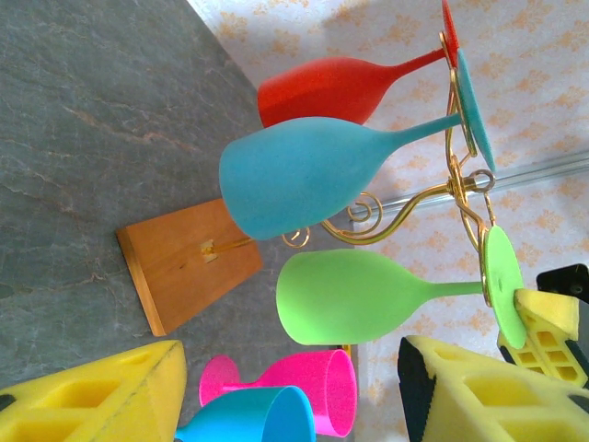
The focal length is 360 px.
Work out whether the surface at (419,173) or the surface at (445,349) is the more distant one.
surface at (419,173)

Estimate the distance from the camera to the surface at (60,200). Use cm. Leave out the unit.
33.0

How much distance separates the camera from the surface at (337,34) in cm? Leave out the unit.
61.4

